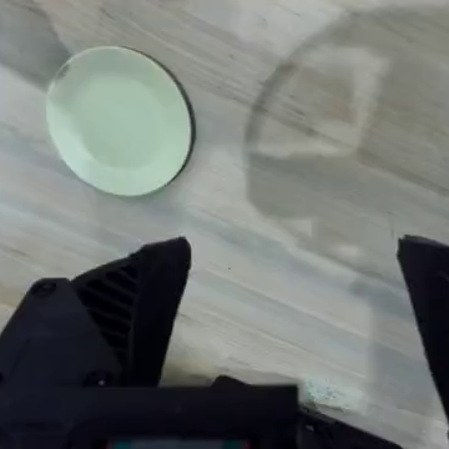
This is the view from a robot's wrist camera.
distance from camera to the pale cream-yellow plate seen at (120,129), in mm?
359 mm
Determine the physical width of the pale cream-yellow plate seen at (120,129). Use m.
0.118 m
